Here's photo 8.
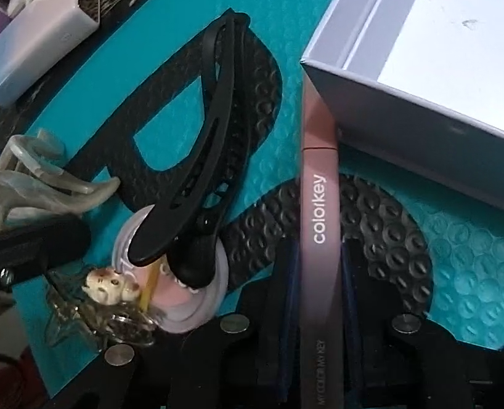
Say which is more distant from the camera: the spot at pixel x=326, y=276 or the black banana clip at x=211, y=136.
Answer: the black banana clip at x=211, y=136
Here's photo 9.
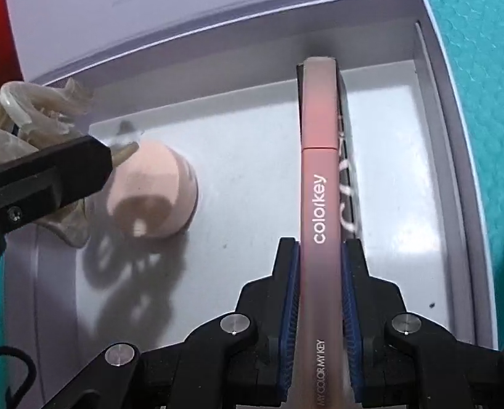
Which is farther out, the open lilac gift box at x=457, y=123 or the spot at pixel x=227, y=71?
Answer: the spot at pixel x=227, y=71
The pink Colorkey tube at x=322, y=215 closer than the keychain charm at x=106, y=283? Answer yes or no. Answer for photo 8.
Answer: yes
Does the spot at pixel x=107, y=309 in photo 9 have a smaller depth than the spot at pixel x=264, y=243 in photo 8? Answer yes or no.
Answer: no
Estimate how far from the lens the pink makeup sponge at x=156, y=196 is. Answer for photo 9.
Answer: 7.2 inches
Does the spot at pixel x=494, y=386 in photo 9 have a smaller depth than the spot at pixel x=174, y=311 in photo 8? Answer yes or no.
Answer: yes
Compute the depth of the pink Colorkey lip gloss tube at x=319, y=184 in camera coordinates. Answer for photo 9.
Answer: 4.8 inches
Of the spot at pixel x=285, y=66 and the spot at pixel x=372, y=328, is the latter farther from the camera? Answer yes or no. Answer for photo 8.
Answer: no
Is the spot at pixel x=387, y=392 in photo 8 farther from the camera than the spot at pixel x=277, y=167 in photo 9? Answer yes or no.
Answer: no
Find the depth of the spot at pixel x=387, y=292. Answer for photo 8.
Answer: 3.7 inches
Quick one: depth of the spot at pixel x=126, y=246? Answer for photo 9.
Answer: 8.3 inches
